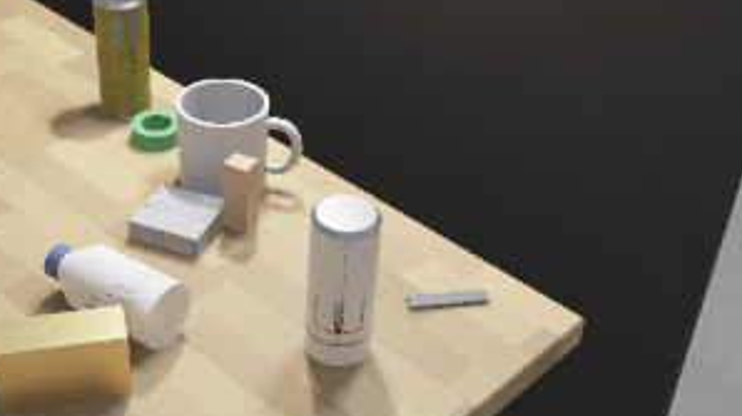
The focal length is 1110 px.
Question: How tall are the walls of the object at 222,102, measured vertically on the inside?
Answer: about 8.4 cm

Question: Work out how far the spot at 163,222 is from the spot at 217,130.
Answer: about 9.6 cm

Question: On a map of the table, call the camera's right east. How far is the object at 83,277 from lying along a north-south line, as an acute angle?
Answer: about 62 deg

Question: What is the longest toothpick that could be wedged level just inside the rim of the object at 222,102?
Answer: about 7.8 cm

